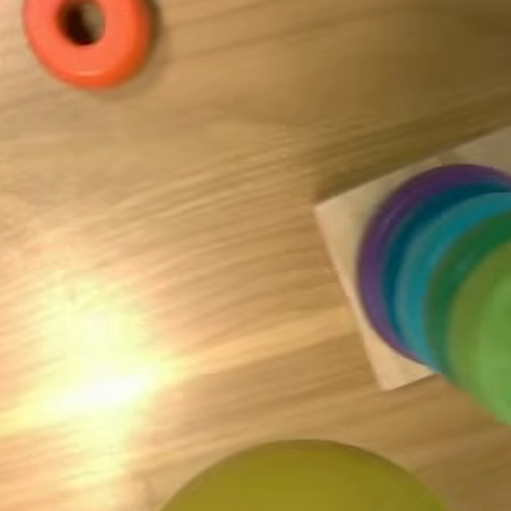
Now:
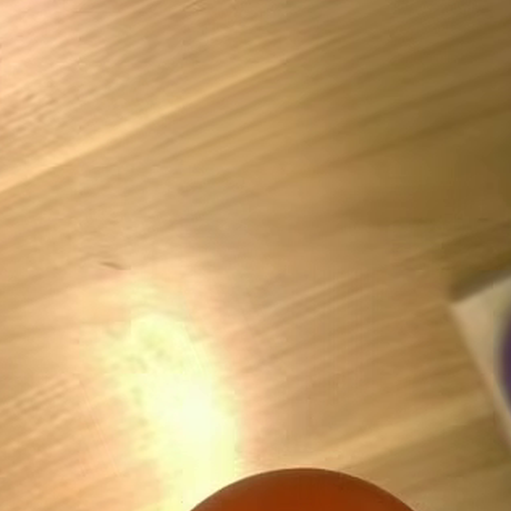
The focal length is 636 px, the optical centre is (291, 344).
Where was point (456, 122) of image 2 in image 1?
[331, 20]
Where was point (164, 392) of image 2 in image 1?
[16, 280]
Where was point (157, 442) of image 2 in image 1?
[6, 335]
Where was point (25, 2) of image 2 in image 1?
out of view
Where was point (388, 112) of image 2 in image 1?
[263, 2]
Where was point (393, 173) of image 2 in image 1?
[265, 68]
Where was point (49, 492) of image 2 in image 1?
out of view
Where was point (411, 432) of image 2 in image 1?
[272, 344]
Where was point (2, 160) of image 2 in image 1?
out of view
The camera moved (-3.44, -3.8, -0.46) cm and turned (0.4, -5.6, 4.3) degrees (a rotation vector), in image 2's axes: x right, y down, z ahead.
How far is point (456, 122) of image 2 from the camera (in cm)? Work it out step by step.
Same point in image 1: (331, 20)
Lens distortion: small
Without the rotation = (331, 20) rotated by (-0.4, 5.6, -4.3) degrees = (369, 18)
Parallax in y = 18 - 122 = -104 px
Pixels from centre = 18 - 344 = -326 px
Depth = (focal length × move down - pixels from centre × move ahead) / parallax = (636 × (-3.8) - (-326) × (-0.46)) / (-104) = (-2416.8 - 149.96) / (-104) = -2566.76 / (-104) = 24.7 cm
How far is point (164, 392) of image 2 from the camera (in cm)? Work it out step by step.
Same point in image 1: (16, 280)
Lens distortion: small
Without the rotation = (16, 280) rotated by (-0.4, 5.6, -4.3) degrees = (83, 304)
Parallax in y = 304 - 392 = -88 px
Pixels from centre = 304 - 344 = -40 px
Depth = (focal length × move down - pixels from centre × move ahead) / parallax = (636 × (-3.8) - (-40) × (-0.46)) / (-88) = (-2416.8 - 18.4) / (-88) = -2435.2 / (-88) = 27.7 cm
